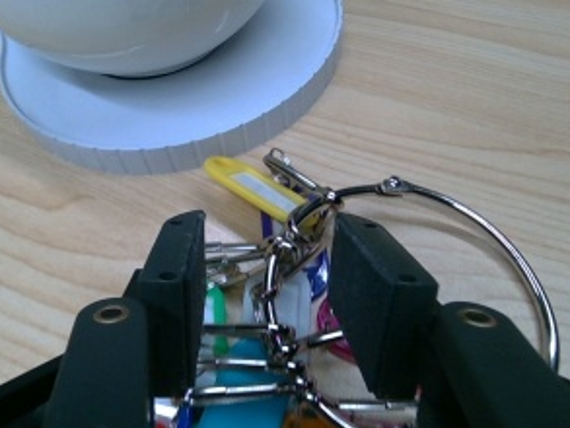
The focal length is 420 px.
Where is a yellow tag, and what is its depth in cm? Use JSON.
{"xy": [251, 191], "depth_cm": 14.9}
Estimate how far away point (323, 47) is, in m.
0.182
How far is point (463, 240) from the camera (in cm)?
14.6
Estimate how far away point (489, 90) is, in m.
0.178
